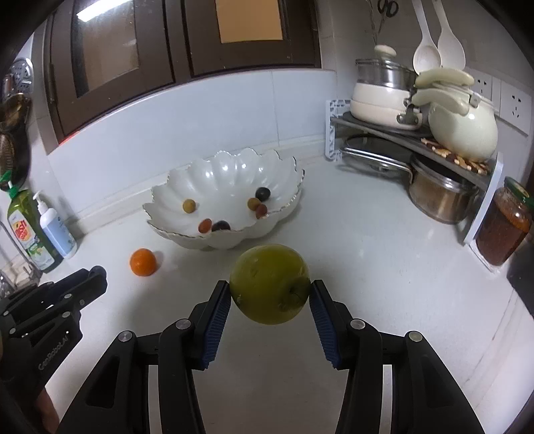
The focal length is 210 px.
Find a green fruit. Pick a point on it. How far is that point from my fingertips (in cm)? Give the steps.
Where the fingertips would meet: at (271, 286), depth ≈ 12.9 cm
Green fruit: at (269, 277), depth ≈ 10.2 cm
Forward = object depth - fingertip depth = 10.2 - 12.9 = -2.7 cm
Right of the fingertips ≈ -0.1 cm
Down from the fingertips ≈ -1.2 cm
Distance = √(forward² + right² + down²) = √((-2.7)² + (-0.1)² + (-1.2)²) = 3.0 cm
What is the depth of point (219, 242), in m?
0.255
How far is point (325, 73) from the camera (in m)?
0.403
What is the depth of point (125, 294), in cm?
25.2
